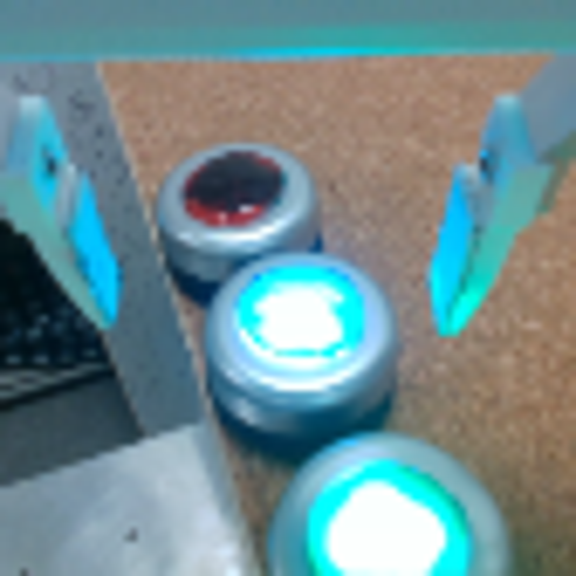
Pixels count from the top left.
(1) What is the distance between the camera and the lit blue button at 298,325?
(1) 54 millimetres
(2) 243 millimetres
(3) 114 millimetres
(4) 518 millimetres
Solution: 2
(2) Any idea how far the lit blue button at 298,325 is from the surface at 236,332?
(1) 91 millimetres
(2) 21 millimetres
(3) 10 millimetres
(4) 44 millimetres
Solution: 2
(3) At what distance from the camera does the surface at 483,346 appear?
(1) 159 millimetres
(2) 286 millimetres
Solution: 2
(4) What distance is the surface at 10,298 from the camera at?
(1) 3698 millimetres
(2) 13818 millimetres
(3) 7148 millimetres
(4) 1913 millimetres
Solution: 4
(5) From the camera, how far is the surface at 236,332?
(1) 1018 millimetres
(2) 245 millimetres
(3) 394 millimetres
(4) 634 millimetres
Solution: 2
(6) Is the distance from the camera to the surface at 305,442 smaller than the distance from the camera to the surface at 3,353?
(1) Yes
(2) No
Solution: 1
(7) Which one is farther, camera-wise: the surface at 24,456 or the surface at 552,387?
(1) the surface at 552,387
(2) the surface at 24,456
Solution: 2
